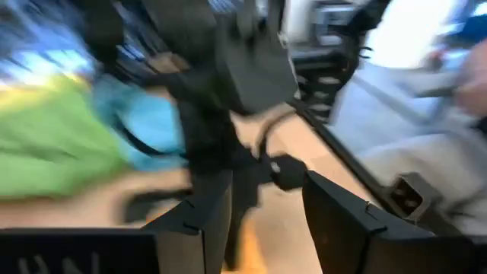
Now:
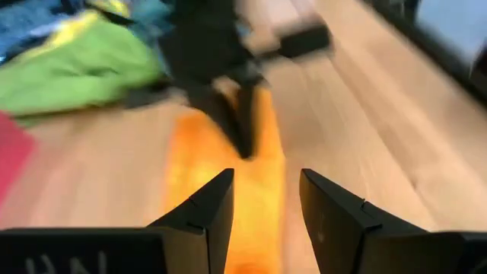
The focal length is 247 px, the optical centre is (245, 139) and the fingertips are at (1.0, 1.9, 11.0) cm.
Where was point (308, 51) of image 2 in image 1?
[292, 187]
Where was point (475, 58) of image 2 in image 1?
[392, 184]
